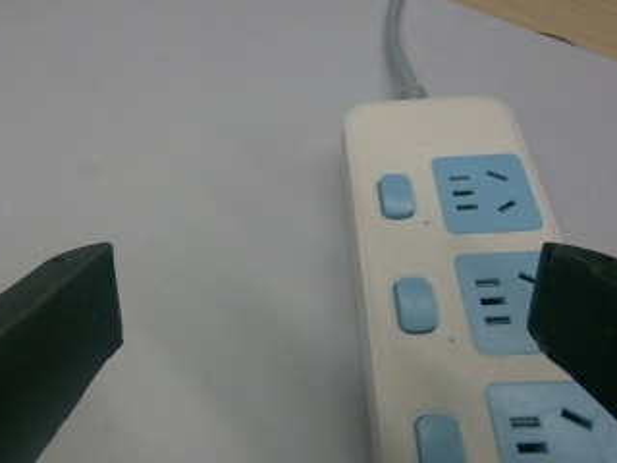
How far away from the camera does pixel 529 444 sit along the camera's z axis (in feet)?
0.389

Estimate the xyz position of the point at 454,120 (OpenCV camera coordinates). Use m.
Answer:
(0.060, -0.046, 0.177)

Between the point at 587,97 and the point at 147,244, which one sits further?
the point at 587,97

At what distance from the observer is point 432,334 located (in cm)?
13.4

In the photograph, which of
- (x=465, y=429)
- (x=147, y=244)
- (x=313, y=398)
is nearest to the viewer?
(x=465, y=429)

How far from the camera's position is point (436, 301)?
13.9 centimetres

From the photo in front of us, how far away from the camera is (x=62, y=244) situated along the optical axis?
18.4cm

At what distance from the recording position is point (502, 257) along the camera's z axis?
0.480 ft

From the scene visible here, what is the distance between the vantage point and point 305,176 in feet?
0.660

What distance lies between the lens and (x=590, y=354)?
3.14 inches

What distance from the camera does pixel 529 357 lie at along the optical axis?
0.130m

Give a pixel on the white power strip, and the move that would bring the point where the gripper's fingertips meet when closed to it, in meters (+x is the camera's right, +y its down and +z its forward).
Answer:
(454, 280), offset (0.046, 0.010, 0.030)

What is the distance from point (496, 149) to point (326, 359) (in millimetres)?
105

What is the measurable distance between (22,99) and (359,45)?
0.198m

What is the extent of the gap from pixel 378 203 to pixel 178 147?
0.111 meters

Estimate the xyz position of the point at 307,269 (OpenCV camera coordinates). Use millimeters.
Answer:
(-1, 16, 178)

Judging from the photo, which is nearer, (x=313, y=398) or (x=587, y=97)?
(x=313, y=398)

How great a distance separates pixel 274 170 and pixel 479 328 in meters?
0.115
